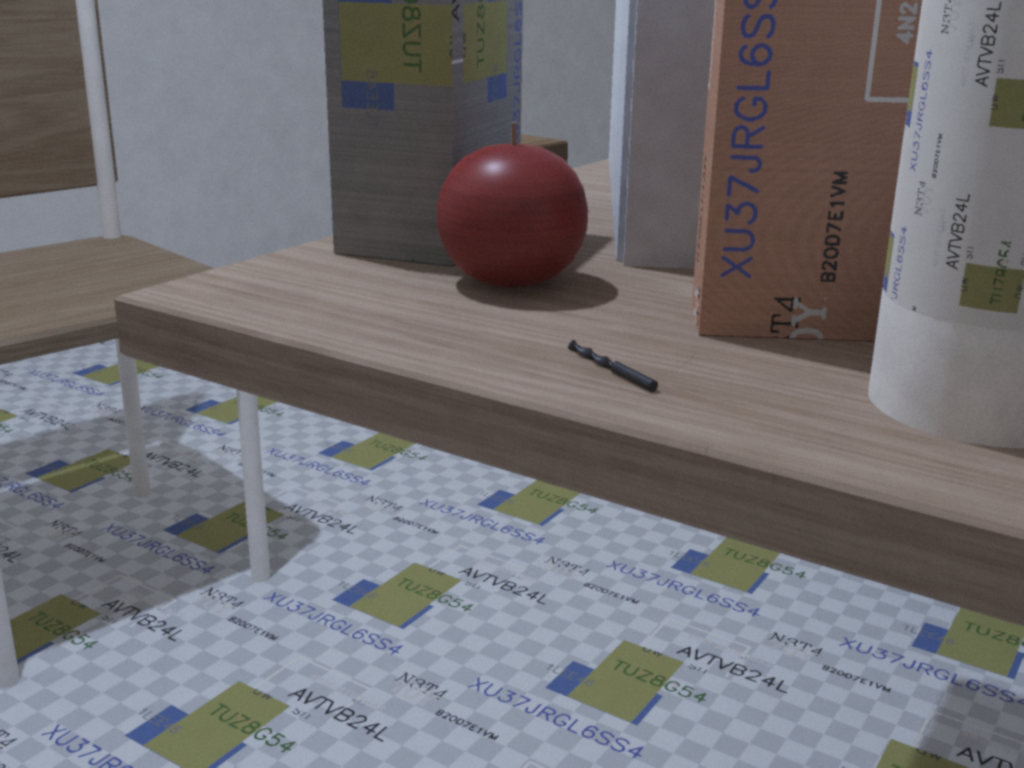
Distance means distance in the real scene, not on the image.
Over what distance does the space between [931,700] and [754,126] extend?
1211mm

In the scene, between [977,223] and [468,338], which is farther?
[468,338]

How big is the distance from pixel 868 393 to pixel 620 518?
1.50 metres

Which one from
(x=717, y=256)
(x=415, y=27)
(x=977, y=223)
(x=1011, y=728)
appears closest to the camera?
(x=977, y=223)

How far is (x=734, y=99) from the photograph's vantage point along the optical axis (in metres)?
0.43

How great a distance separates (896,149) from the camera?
1.428 feet

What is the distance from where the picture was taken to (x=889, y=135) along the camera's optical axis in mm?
434

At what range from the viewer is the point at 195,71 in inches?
113.39

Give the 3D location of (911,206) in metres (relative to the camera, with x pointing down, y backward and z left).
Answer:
(-0.058, -0.367, -0.132)

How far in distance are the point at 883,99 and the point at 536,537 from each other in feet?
4.75

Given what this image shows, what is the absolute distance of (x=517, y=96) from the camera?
621mm

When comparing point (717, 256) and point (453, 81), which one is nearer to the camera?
point (717, 256)

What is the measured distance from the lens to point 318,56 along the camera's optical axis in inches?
122.97

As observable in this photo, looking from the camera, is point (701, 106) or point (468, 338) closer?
point (468, 338)

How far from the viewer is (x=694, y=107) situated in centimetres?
54.1

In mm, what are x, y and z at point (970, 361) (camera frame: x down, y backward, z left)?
(-7, -361, -148)

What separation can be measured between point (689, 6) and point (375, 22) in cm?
15.0

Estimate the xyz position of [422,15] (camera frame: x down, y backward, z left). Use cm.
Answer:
(-17.4, -52.6, 4.2)

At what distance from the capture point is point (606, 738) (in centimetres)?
136.0

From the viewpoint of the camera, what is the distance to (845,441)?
369mm

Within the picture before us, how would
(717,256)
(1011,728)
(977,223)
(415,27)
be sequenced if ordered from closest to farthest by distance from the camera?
(977,223), (717,256), (415,27), (1011,728)

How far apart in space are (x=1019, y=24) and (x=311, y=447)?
190.9cm

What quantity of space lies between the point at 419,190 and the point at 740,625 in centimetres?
118.8
